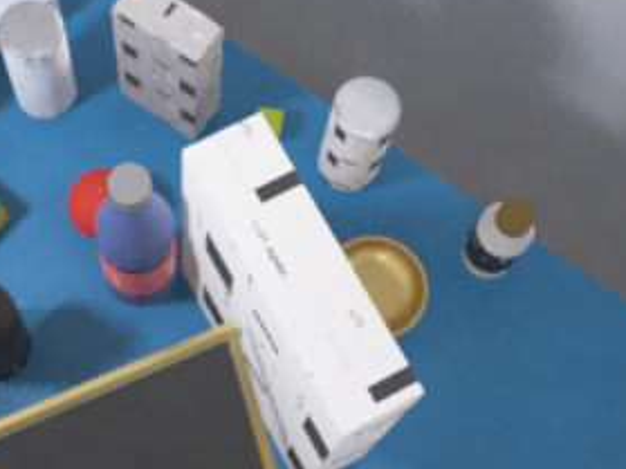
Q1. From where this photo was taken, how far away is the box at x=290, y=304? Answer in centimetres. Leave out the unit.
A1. 79.9

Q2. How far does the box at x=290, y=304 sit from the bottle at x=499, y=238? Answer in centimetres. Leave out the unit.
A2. 29.9

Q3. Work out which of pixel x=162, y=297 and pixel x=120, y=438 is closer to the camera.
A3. pixel x=120, y=438

